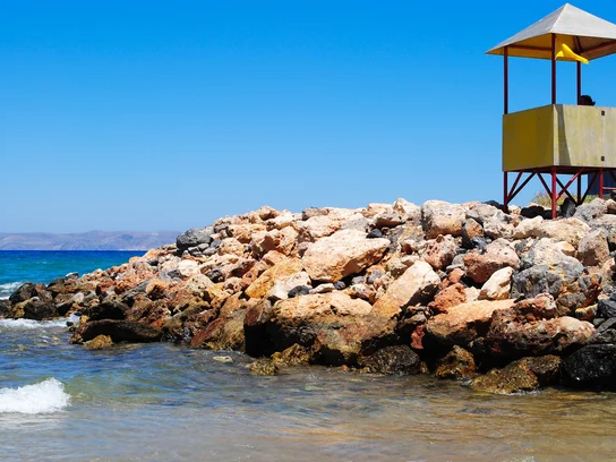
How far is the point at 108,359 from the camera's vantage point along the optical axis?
13791 millimetres

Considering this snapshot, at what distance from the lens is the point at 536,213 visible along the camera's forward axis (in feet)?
55.4

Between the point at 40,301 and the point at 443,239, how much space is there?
1128cm

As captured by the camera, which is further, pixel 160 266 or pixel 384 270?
pixel 160 266

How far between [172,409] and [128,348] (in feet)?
17.8

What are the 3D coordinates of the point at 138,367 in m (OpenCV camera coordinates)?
(-2.55, 2.06, 12.70)

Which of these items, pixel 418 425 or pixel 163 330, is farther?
pixel 163 330

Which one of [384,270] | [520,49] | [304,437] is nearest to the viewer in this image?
[304,437]

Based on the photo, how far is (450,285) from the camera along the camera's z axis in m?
12.4

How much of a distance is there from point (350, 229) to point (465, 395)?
6.77 m

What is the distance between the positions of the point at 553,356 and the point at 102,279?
15248 millimetres

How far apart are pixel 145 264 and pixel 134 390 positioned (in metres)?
10.7

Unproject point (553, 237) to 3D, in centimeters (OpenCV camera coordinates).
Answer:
(387, 10, 1324)

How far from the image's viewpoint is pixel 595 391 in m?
9.94

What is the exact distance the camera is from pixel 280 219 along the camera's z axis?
1927 cm

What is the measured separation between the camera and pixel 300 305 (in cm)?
1267

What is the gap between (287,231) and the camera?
684 inches

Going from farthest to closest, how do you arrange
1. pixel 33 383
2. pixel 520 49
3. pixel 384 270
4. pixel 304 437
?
pixel 520 49 > pixel 384 270 > pixel 33 383 > pixel 304 437

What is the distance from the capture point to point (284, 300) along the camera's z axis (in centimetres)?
1301

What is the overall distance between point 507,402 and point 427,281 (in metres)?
3.09

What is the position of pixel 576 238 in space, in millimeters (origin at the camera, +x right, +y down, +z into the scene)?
(4258, 117, 13254)

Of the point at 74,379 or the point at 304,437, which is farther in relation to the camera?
the point at 74,379

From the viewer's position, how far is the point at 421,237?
15538 mm
